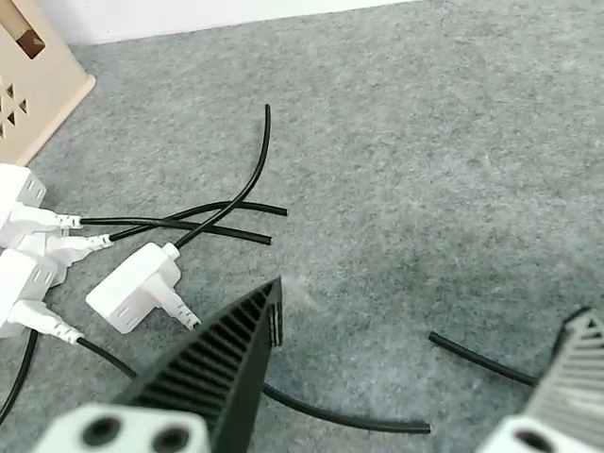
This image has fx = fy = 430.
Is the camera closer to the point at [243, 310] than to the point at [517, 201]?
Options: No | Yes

Yes

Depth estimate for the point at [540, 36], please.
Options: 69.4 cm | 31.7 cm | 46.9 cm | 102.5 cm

31.7 cm

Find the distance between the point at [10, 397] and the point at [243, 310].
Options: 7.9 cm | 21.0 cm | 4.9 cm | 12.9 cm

21.0 cm

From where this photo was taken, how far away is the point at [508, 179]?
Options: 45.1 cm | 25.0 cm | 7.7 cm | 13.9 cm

25.0 cm

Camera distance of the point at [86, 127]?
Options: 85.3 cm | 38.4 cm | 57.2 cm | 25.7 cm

38.4 cm

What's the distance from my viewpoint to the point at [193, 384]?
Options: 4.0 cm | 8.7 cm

8.7 cm

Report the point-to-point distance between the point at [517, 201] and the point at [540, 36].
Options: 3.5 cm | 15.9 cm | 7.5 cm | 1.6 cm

15.9 cm

